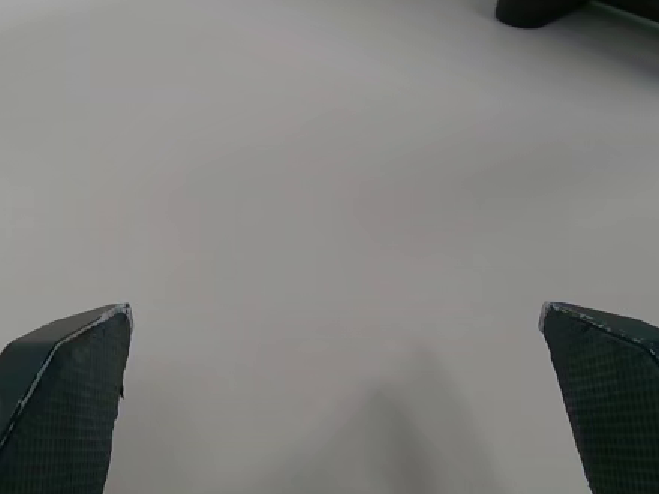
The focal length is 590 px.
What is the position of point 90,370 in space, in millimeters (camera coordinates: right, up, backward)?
(-34, -17, -80)

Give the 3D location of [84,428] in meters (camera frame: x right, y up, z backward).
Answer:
(-0.033, -0.024, -0.076)

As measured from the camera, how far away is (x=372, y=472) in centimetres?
11.6

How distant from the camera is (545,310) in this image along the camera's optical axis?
0.341ft

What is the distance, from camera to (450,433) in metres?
0.12

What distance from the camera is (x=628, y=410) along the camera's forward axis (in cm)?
8.0

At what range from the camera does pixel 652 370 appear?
0.07 m

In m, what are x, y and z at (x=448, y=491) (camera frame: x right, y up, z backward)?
(0.023, -0.047, -0.113)

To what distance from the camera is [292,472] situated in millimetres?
114

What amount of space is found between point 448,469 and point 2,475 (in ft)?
0.28

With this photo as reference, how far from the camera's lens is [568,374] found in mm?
97

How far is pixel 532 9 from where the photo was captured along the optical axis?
0.25 metres

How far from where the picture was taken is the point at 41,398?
0.06 meters
